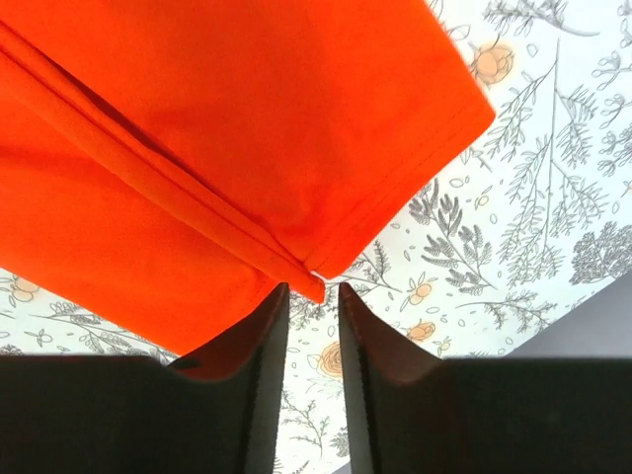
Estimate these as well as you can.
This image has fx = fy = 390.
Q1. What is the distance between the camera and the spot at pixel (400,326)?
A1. 26.4 centimetres.

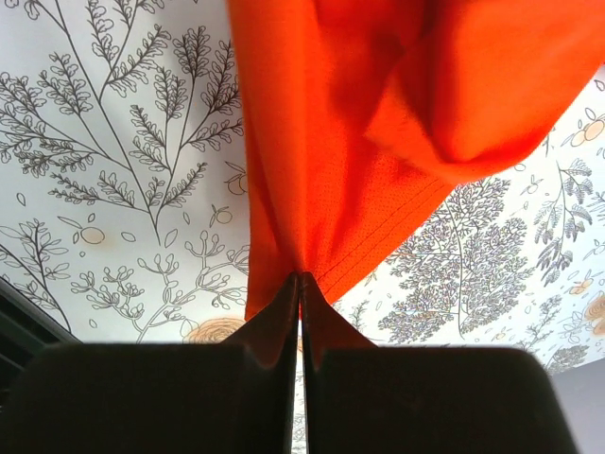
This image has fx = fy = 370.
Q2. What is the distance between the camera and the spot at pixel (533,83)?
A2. 14.8 centimetres.

